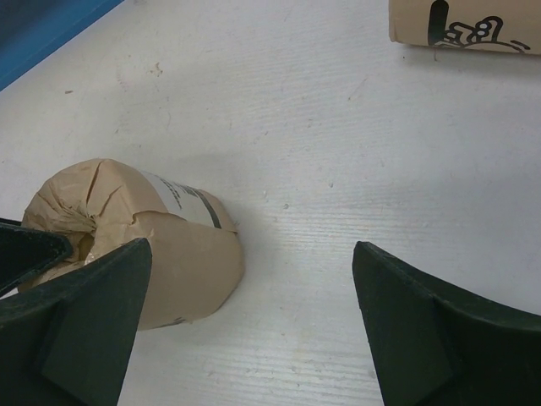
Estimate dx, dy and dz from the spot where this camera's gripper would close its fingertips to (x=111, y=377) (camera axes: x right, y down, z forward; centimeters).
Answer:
(-4.0, 3.5, -4.1)

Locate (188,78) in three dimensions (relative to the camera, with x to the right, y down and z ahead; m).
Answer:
(-0.078, -0.119, 0.348)

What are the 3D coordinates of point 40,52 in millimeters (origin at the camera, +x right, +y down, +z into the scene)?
(-279, -183, 432)

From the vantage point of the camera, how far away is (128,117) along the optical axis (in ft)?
1.208

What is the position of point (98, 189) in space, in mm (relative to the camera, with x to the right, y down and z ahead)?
(-96, -7, 200)

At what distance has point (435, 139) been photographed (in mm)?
255

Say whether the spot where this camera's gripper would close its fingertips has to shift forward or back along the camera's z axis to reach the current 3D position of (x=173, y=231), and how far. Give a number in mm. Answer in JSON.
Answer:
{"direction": "forward", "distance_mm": 55}

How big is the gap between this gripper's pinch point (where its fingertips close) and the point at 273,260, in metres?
0.135

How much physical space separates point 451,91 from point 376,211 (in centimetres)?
9.8

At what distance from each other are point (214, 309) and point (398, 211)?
0.152 meters

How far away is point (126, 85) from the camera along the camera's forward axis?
14.85 inches

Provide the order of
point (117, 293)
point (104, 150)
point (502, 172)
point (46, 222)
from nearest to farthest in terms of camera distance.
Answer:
point (117, 293) → point (46, 222) → point (502, 172) → point (104, 150)

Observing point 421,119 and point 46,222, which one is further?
point 421,119

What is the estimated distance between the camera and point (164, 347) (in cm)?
30.2

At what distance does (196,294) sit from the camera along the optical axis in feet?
0.760

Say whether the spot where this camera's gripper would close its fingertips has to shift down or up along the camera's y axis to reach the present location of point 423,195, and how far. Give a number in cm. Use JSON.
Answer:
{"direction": "up", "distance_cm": 2.3}

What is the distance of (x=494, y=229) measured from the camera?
9.10 inches

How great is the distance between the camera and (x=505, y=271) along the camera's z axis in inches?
8.85

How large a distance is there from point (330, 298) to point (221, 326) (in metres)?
0.091

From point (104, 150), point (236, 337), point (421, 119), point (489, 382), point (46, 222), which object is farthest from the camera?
point (104, 150)

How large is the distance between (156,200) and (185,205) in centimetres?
2.8

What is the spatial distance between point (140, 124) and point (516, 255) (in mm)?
327

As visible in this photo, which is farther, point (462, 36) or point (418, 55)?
point (418, 55)

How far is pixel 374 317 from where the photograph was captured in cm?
12.6

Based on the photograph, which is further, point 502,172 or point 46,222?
point 502,172

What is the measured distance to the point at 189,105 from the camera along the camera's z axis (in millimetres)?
341

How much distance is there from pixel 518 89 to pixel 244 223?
0.692 ft
